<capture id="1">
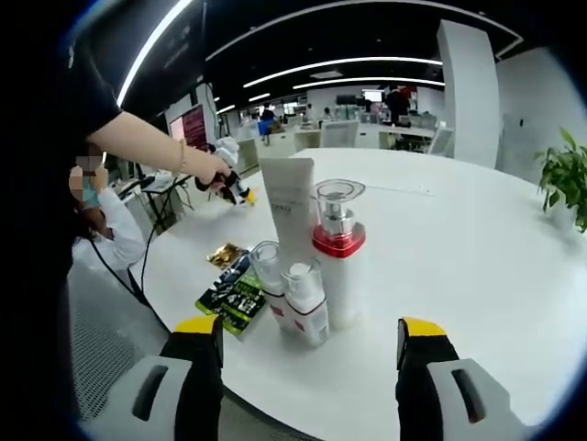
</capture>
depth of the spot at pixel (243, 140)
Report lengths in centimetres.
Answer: 314 cm
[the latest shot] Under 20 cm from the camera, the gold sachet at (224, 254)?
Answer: no
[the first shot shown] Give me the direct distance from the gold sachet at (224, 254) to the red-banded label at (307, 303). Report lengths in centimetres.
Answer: 28 cm
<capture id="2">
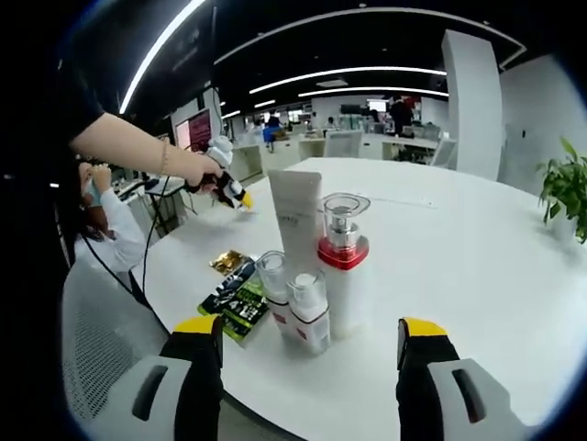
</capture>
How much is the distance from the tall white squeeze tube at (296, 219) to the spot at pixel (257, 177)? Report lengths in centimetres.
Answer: 386 cm
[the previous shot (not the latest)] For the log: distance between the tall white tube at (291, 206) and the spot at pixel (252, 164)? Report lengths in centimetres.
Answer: 413 cm
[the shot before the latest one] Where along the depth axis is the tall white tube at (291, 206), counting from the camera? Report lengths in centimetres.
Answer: 17 cm
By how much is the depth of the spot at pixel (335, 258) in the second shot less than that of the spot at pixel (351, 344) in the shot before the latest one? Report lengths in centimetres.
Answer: 4 cm
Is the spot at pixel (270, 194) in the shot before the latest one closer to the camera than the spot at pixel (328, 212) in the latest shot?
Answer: no
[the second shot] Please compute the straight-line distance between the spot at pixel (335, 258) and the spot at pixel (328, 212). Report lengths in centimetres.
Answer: 4 cm
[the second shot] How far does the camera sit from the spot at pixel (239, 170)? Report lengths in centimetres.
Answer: 371 cm
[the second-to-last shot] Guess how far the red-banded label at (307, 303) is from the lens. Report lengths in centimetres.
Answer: 15 cm
